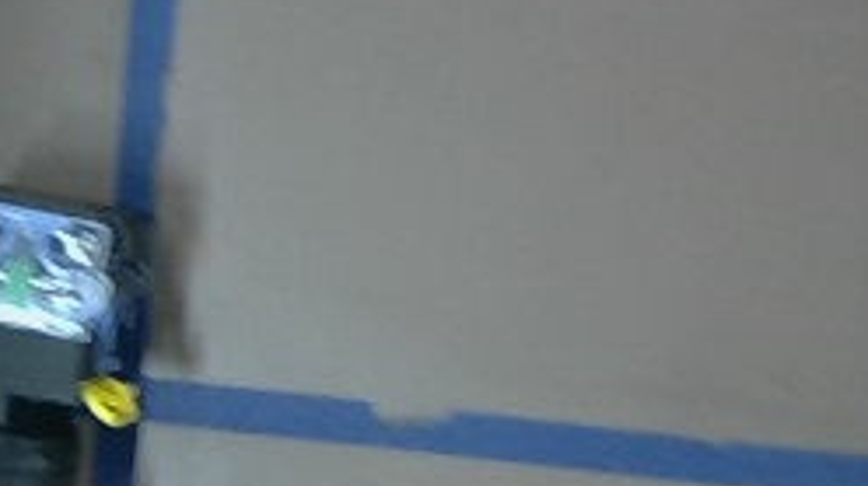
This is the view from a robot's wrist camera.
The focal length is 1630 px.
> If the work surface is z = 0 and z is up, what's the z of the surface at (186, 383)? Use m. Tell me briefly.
It's 0.000 metres up.
